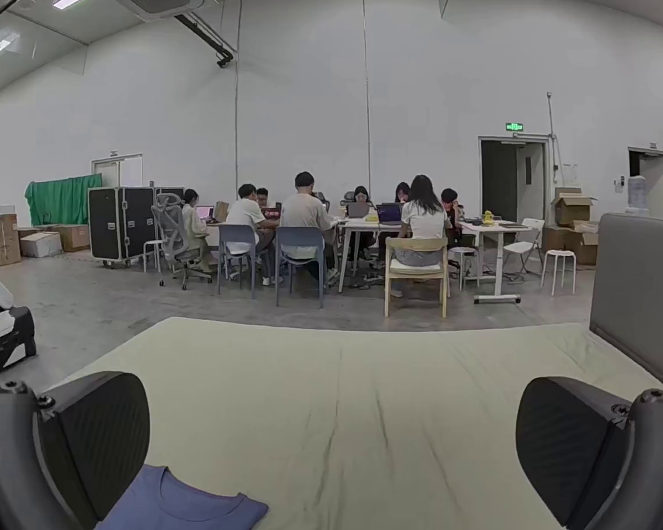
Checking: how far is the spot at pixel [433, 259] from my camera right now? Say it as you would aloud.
two hundred ninety-two centimetres
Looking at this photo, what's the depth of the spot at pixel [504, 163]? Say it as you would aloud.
six hundred twenty-eight centimetres
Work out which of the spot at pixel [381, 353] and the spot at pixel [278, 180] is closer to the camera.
the spot at pixel [381, 353]
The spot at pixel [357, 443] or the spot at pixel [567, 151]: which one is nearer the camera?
the spot at pixel [357, 443]
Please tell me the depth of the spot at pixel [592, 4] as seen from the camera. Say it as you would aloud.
four hundred thirty-four centimetres
